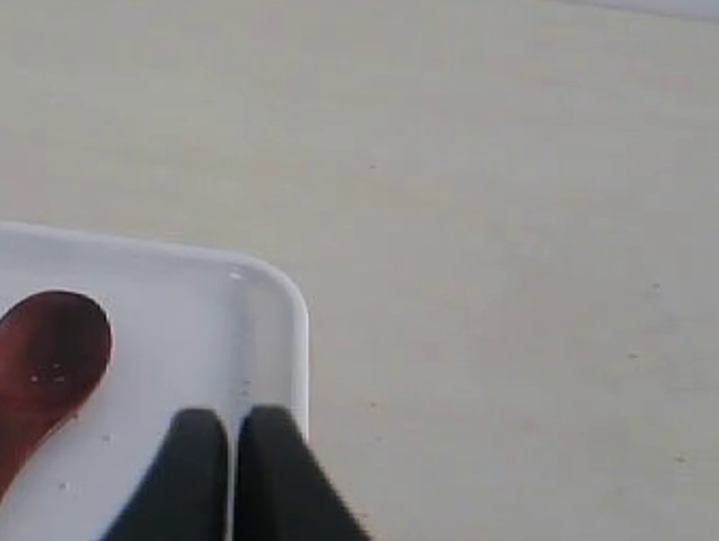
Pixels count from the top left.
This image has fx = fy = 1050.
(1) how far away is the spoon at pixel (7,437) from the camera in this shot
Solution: 32.2 cm
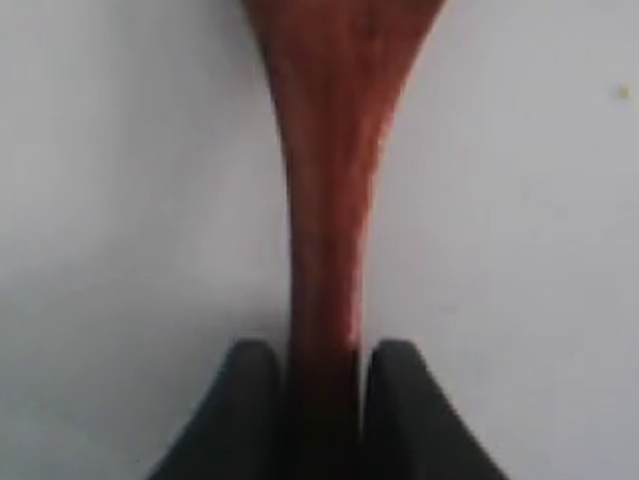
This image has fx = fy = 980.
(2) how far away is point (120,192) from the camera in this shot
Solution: 12.7 cm
